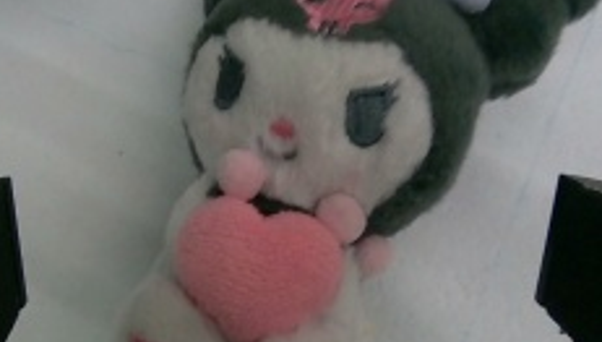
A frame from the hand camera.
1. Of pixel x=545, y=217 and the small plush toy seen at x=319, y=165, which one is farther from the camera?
pixel x=545, y=217
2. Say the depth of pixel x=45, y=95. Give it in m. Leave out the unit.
0.151
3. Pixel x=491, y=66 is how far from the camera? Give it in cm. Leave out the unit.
12.8
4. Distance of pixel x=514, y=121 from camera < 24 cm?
Yes
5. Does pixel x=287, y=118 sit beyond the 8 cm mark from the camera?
Yes
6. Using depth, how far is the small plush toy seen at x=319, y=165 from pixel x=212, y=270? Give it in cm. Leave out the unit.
2.7
